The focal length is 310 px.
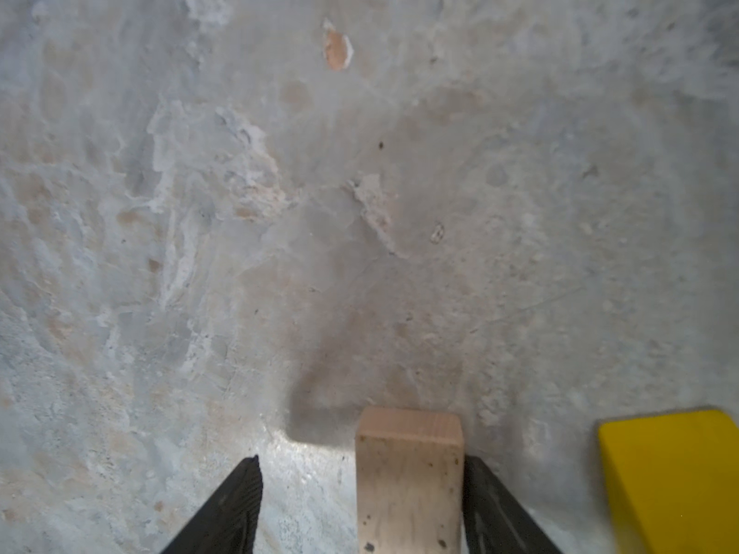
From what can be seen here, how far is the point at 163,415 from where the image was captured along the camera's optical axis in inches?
4.48

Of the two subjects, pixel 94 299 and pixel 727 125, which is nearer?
pixel 727 125

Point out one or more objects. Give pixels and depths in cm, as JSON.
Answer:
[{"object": "plain wood block", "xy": [409, 478], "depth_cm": 8.3}]

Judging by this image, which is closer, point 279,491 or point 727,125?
point 727,125

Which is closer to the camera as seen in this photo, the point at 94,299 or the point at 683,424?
the point at 683,424

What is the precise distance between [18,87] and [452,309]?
164mm

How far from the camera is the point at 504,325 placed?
88 millimetres

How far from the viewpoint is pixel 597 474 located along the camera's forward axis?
0.288 ft

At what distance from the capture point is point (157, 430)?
115 millimetres

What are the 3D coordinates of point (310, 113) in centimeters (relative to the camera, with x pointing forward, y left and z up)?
(9.2, 1.7, 4.3)

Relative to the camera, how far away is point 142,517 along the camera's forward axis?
122 millimetres

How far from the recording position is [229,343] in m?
0.105

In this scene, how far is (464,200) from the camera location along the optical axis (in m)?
0.087

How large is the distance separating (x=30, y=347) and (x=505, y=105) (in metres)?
0.193

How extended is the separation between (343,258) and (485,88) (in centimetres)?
5.5

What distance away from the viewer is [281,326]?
101 millimetres

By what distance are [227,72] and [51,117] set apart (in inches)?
2.75

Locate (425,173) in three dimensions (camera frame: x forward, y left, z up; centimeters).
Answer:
(8.8, -1.5, 2.6)
